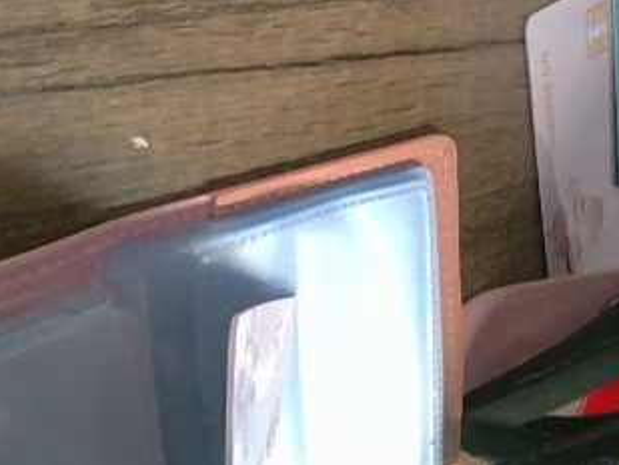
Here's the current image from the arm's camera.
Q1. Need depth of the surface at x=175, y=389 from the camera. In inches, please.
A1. Around 4.4 inches.

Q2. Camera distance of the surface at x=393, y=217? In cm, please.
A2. It's roughly 14.4 centimetres from the lens.

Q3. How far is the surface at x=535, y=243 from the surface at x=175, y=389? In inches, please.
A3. Straight line: 4.3 inches.

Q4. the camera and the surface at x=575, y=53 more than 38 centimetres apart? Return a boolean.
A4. false

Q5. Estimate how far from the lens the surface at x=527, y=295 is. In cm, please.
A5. About 18.7 centimetres.

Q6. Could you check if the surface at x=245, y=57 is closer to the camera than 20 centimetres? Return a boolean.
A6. true

